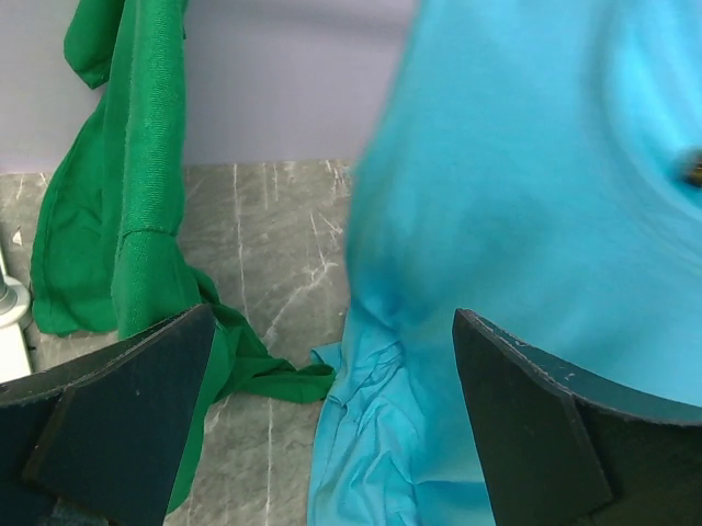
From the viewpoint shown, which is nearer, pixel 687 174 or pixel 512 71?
pixel 687 174

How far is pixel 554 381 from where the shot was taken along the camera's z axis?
83mm

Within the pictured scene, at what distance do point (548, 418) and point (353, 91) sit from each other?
0.622m

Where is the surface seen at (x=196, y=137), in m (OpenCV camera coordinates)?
(-0.207, -0.174, 0.578)

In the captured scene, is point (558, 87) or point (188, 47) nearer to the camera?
point (558, 87)

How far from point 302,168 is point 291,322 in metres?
0.276

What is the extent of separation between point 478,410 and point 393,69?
603 millimetres

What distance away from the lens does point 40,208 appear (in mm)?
489

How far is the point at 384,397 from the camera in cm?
47.9

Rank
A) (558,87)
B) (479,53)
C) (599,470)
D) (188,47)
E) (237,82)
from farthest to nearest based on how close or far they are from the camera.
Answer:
(237,82) > (188,47) > (479,53) > (558,87) > (599,470)

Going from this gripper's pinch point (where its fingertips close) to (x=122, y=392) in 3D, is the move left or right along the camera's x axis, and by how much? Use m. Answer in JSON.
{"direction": "left", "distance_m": 0.042}

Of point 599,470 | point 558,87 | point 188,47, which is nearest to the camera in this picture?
point 599,470

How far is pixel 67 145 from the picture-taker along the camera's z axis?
501 mm

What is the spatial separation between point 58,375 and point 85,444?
1.6 centimetres

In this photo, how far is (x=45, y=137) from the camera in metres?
0.482

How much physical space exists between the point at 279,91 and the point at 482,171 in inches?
15.74

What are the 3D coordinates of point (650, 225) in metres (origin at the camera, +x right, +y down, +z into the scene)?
(0.144, -0.019, 0.203)

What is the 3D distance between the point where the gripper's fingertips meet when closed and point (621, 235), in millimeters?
161

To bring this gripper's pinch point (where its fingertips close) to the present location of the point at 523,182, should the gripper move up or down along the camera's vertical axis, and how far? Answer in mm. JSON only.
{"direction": "up", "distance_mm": 65}

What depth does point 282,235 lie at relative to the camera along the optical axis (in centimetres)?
61.4

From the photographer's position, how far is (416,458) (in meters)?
0.456

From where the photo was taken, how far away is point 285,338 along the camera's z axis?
533 mm

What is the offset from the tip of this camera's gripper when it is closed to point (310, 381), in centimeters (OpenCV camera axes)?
(-3.8, 11.4, 33.6)

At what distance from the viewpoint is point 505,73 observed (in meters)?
0.235

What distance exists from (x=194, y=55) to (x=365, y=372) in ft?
1.341

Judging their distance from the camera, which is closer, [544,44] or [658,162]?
[658,162]

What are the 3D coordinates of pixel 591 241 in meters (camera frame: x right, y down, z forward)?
(0.129, -0.013, 0.227)
